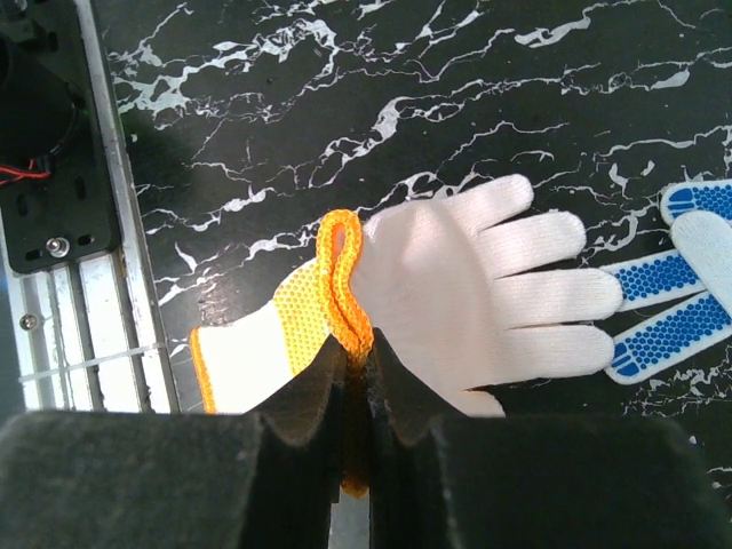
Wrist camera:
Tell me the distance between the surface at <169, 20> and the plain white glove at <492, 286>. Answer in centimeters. Around 29.1 cm, point to point.
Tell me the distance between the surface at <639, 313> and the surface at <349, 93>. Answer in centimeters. Around 23.2 cm, point to point.
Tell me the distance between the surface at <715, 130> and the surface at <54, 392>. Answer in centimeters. Around 45.3 cm, point to point.
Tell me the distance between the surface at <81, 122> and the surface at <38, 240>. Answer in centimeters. Around 8.3 cm, point to point.
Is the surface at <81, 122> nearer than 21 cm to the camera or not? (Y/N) N
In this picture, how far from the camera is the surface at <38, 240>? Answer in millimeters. Somewhere near 287 mm.
